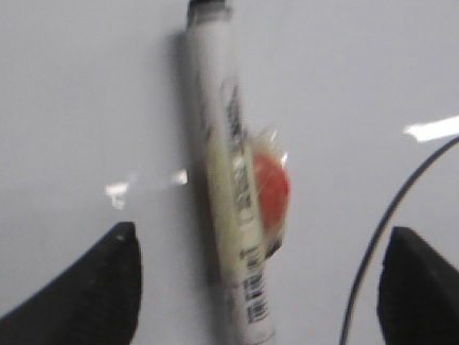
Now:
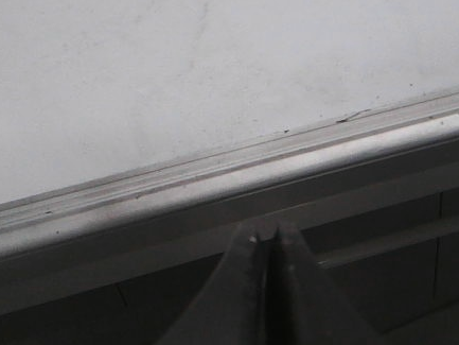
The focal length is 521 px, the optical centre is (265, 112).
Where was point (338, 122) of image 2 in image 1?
out of view
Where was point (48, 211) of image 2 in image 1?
out of view
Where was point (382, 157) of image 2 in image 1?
out of view
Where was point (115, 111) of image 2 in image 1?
out of view
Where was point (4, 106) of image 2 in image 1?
out of view
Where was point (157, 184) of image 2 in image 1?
out of view
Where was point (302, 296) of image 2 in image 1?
on the gripper
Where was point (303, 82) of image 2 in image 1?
out of view
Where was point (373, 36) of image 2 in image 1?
out of view
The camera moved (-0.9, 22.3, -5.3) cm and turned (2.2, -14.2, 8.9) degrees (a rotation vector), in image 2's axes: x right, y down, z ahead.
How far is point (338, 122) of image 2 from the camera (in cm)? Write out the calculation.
Same point in image 1: out of view, so can't triangulate
Depth by eye ≈ 20.9 cm
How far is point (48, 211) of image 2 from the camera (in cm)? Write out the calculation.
Same point in image 1: out of view, so can't triangulate
Depth by eye ≈ 18.8 cm
